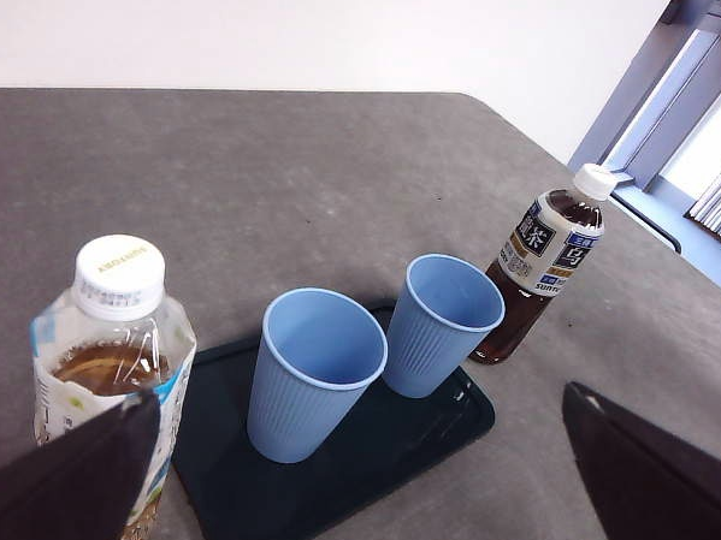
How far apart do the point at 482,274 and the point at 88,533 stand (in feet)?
1.275

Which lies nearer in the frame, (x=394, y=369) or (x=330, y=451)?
(x=330, y=451)

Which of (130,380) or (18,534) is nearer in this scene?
(18,534)

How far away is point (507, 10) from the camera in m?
1.032

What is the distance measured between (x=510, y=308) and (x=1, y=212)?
46.2 cm

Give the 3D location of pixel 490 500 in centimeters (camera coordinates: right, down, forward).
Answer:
(10.3, 18.4, 43.5)

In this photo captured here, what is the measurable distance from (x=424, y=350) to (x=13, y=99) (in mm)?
535

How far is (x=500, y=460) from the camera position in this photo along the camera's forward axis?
468mm

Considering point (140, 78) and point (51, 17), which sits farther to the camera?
point (140, 78)

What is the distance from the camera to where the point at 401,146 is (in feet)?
2.803

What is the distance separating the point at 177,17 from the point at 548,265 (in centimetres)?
53.7

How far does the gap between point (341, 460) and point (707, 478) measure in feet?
1.175

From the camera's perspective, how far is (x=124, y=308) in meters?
0.199

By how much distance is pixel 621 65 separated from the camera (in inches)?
57.30

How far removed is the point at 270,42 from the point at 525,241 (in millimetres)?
515

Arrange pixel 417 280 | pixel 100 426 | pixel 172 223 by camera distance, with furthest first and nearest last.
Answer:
1. pixel 172 223
2. pixel 417 280
3. pixel 100 426

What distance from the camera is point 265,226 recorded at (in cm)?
59.6

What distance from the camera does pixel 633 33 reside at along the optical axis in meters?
1.372

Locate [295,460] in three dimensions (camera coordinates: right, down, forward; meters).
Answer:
(-0.047, 0.137, 0.394)

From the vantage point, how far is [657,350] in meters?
0.673

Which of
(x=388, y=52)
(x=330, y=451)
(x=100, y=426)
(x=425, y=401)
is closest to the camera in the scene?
(x=100, y=426)

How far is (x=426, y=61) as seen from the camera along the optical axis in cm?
100.5

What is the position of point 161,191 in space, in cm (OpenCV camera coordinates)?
(-21.0, -8.3, 58.0)
